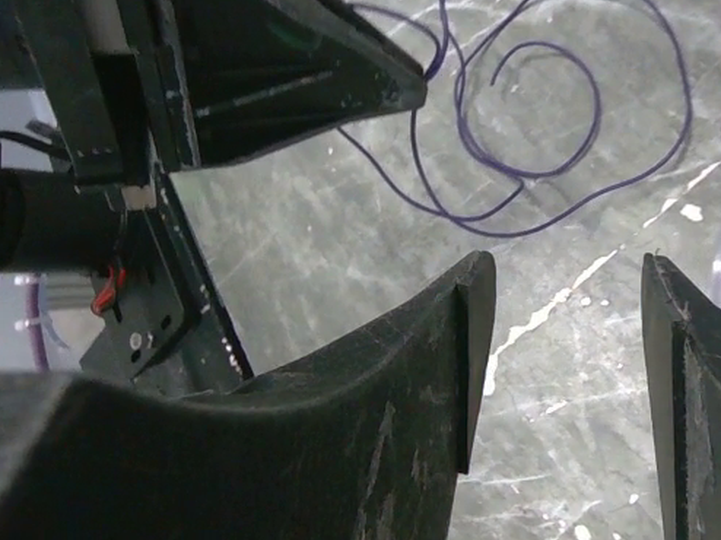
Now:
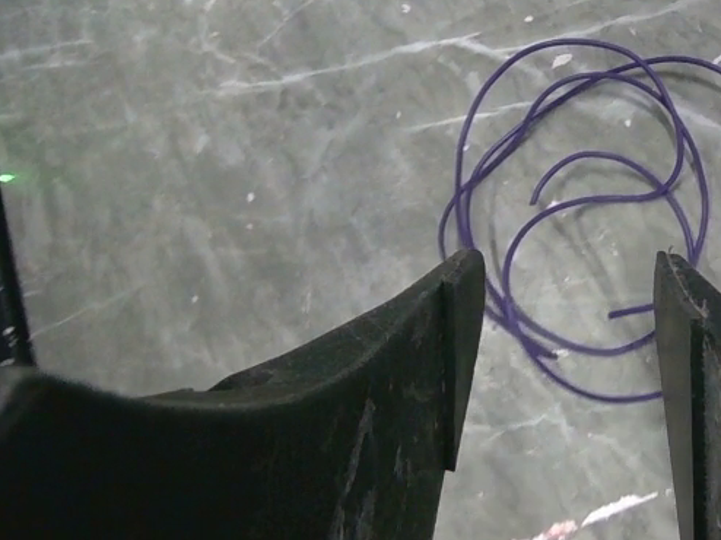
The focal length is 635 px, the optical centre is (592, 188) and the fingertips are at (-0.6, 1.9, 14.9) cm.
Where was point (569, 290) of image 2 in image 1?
[535, 139]
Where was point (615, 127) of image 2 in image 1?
[542, 25]
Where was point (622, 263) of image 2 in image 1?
[564, 109]
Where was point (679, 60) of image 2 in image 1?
out of view
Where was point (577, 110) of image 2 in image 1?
[516, 22]
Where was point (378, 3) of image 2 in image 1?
out of view
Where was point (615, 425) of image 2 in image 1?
[579, 218]
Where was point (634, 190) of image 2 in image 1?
[561, 61]
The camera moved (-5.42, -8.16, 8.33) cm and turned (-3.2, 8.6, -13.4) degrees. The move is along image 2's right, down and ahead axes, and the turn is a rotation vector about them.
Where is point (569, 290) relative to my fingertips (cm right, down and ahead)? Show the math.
In image 1: (535, 139)
Lens distortion: small
Without the rotation = (535, 139) rotated by (3.2, -8.6, 13.4) degrees = (455, 78)
Shift in y = 78 − 290 = -212 px
Pixels from centre = 78 − 188 = -110 px
Depth = (focal length × move down − pixels from centre × move ahead) ÷ shift = (635 × (-8.16) − (-110) × 8.33) ÷ (-212) = (-5181.6 − (-916.3)) ÷ (-212) = -4265.3 ÷ (-212) = 20.1 cm
Right of the camera = (x − centre x) × depth ÷ focal length = (569 − 592) × 20.1 ÷ 635 = -0.7 cm
Down from the camera = (y − centre y) × depth ÷ focal length = (290 − 188) × 20.1 ÷ 635 = 3.2 cm
Offset = (right, down, depth) − fingertips = (-0.7, 3.2, 20.1) − (-0.6, 1.9, 14.9) = (-0.1, 1.3, 5.2) cm
If I closed now, would that point be between the fingertips? no
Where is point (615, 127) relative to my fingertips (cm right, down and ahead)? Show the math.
In image 1: (542, 25)
Lens distortion: small
Without the rotation = (542, 25) rotated by (3.2, -8.6, 13.4) degrees = (489, -35)
Shift in y = -35 − 127 = -162 px
Pixels from centre = -35 − 188 = -223 px
Depth = (focal length × move down − pixels from centre × move ahead) ÷ shift = (635 × (-8.16) − (-223) × 8.33) ÷ (-162) = (-5181.6 − (-1857.59)) ÷ (-162) = -3324.01 ÷ (-162) = 20.5 cm
Right of the camera = (x − centre x) × depth ÷ focal length = (615 − 592) × 20.5 ÷ 635 = 0.7 cm
Down from the camera = (y − centre y) × depth ÷ focal length = (127 − 188) × 20.5 ÷ 635 = -2.0 cm
Offset = (right, down, depth) − fingertips = (0.7, -2.0, 20.5) − (-0.6, 1.9, 14.9) = (1.3, -3.9, 5.6) cm
If I closed now, would that point be between the fingertips? no
